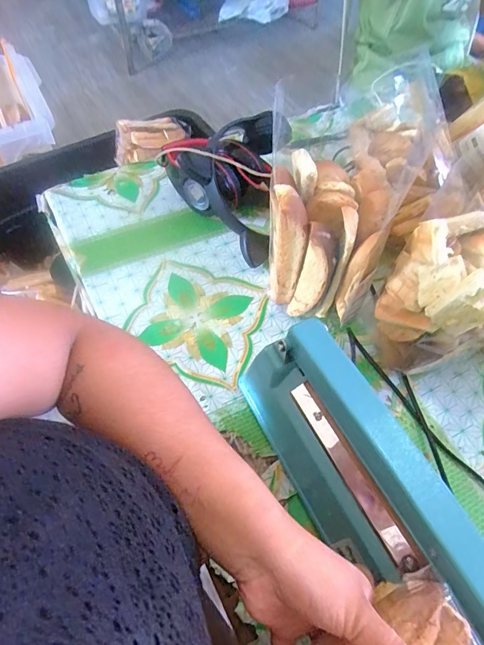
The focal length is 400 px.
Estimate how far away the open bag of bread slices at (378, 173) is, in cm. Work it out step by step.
Edge pixels: (425, 52), (288, 315)
Actual size ≈ 35.4 cm
Apparent size = sqrt((425 - 288)^2 + (315 - 52)^2) = 297 px
Depth = focal length * actual size / apparent size = 400 * 35.4 / 297 = 47.7 cm
